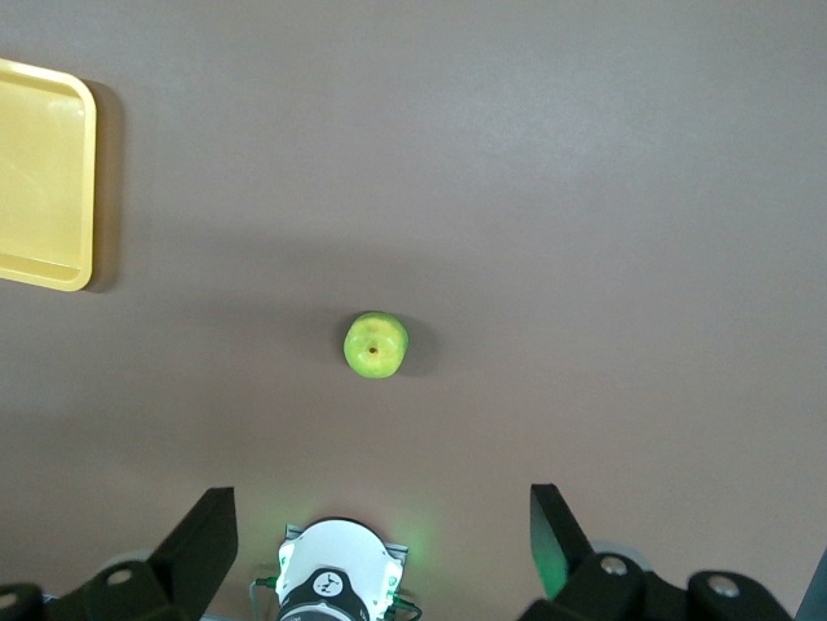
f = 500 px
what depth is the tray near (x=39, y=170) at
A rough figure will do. about 628 millimeters
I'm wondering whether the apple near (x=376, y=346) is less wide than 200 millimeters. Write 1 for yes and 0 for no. 1
